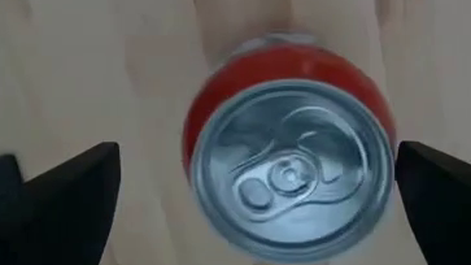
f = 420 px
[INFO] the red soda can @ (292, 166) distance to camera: 0.110 metres.
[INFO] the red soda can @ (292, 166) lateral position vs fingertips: 0.011 metres to the right.
